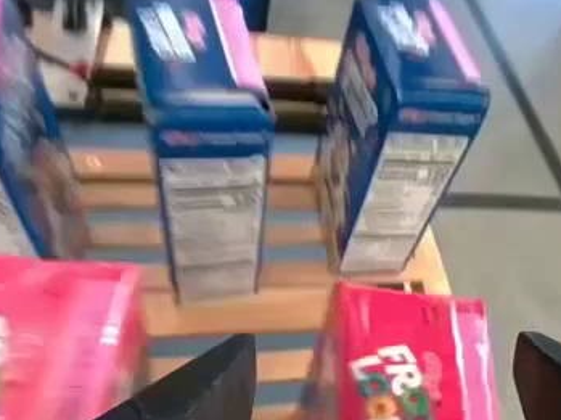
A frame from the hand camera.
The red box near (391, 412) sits 0.02 m from the gripper's fingertips.
